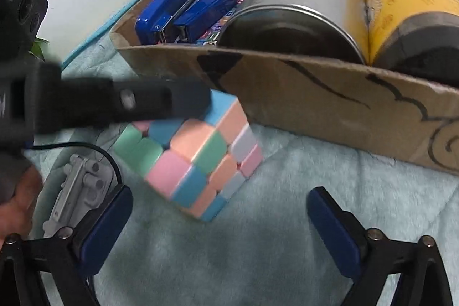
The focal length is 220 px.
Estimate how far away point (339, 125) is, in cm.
11.2
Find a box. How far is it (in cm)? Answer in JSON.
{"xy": [400, 118], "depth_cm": 7.9}
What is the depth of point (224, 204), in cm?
13.2
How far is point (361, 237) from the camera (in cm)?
6.1
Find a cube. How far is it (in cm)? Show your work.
Location: (196, 163)
Edge pixels: (155, 189), (236, 97)
Size in the image = √((236 − 155)² + (189 − 97)²) = 123 px
True size ≈ 5.8 cm
Depth = focal length × true size / size in the image = 220 × 5.8 / 123 = 10.4 cm
